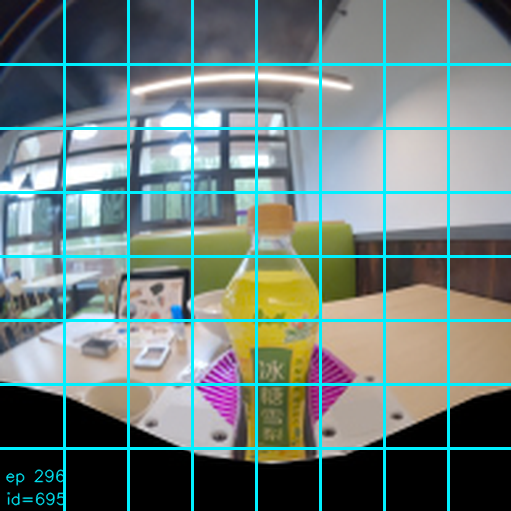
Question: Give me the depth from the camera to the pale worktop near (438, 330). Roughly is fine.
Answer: 0.4 meters.

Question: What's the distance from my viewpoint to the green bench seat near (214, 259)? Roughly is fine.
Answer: 1.2 meters.

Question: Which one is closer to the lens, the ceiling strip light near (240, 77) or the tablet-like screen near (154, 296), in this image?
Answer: The tablet-like screen.

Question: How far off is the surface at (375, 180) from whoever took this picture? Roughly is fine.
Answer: 1.4 meters.

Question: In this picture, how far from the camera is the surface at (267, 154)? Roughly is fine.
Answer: 3.2 meters.

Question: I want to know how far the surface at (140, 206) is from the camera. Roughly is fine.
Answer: 2.8 meters.

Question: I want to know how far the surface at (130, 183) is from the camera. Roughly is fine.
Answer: 2.7 meters.

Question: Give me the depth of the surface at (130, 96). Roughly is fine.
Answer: 2.3 meters.

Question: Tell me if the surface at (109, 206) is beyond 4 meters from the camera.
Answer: No.

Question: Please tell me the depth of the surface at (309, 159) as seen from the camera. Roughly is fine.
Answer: 2.6 meters.

